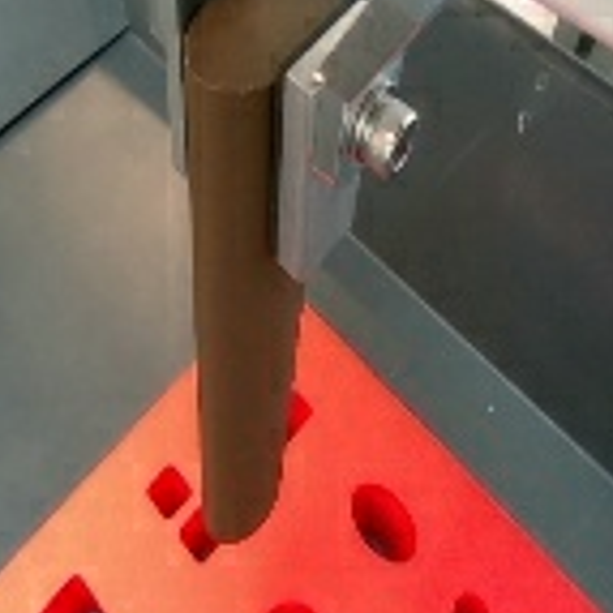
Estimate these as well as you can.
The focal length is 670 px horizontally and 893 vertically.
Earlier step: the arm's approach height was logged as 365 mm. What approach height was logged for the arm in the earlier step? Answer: The logged approach height was 365 mm.
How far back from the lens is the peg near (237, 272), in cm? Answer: About 14.2 centimeters
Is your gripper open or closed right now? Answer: It is closed around a brown rod.
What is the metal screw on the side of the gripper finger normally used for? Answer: Fastening parts together
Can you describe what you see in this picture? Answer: A brown round peg is held between metal gripper fingers above a red board with square and round holes, with grey surfaces around it.
